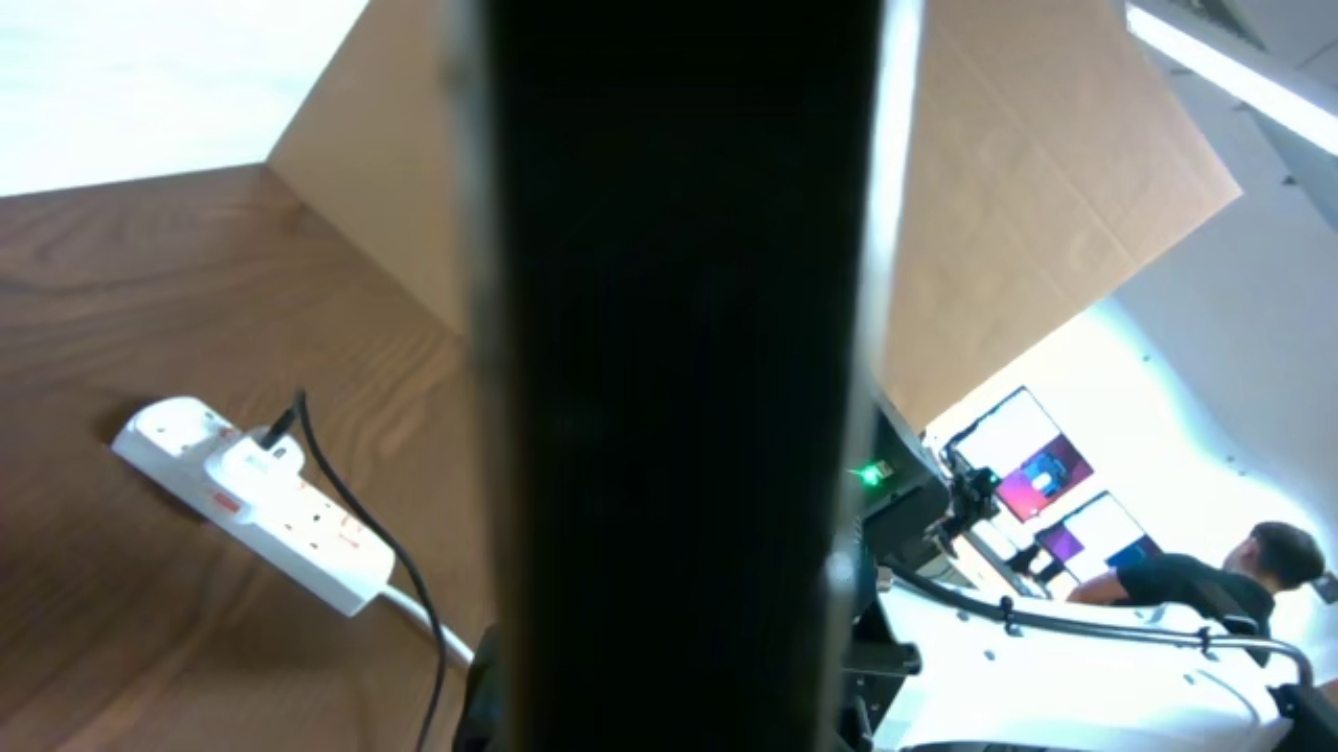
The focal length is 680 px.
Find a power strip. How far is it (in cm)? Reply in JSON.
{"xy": [239, 481], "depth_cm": 45.4}
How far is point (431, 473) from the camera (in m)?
0.677
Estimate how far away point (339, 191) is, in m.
0.823
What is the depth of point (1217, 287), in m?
3.122
